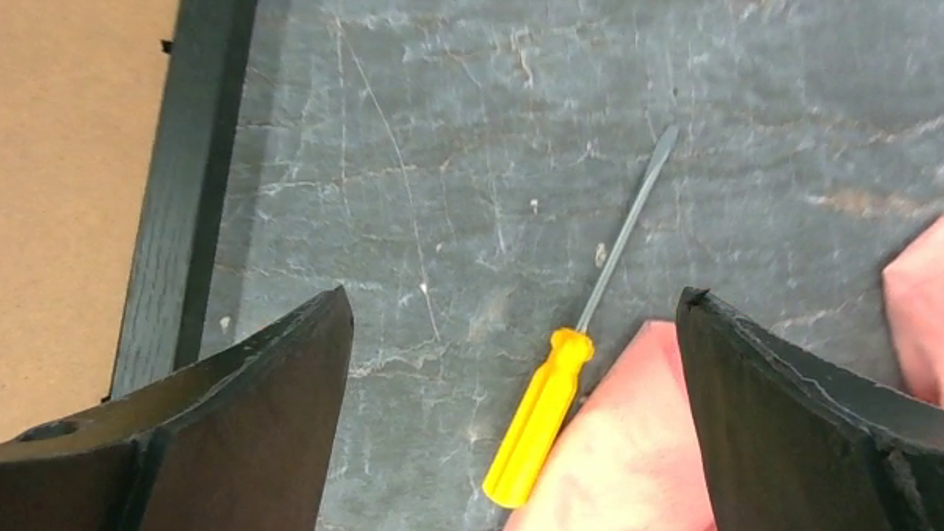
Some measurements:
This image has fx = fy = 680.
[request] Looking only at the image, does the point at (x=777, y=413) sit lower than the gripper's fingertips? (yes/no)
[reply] yes
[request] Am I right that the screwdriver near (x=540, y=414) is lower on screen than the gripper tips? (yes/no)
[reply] yes
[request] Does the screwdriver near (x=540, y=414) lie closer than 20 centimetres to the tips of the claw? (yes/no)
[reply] yes
